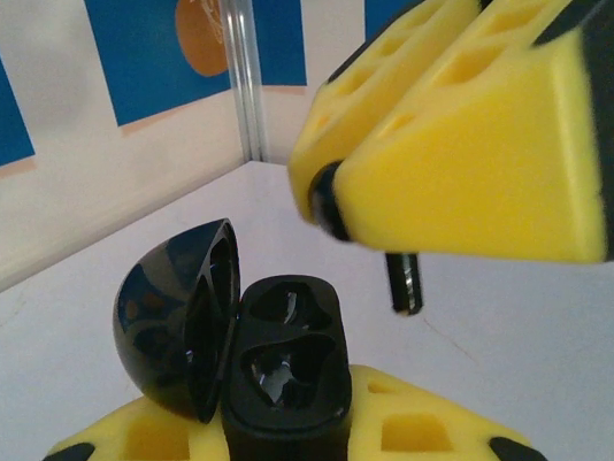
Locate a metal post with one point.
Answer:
(240,53)

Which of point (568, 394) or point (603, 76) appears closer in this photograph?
point (603, 76)

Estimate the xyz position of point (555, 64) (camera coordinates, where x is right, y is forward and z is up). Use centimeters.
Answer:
(3.2, 5.9, 2.1)

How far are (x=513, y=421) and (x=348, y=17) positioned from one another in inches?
23.43

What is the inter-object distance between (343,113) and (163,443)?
0.068m

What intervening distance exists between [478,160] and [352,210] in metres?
0.021

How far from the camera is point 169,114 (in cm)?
70.5

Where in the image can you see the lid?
(171, 315)

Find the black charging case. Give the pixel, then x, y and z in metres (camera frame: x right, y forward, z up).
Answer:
(286, 378), at (-0.004, 0.081, -0.026)

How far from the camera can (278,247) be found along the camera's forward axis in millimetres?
544

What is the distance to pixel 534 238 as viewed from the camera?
6.9cm

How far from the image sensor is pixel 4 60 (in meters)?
0.494

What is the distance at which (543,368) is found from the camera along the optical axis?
34.8 centimetres

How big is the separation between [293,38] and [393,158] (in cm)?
75.0

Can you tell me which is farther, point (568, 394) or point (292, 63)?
point (292, 63)

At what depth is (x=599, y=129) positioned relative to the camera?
6.5 centimetres

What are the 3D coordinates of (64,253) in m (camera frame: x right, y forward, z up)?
(-0.326, 0.591, -0.031)

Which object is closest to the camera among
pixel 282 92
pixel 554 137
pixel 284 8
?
pixel 554 137

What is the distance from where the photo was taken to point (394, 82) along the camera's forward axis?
94mm

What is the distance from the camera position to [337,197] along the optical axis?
0.076 metres
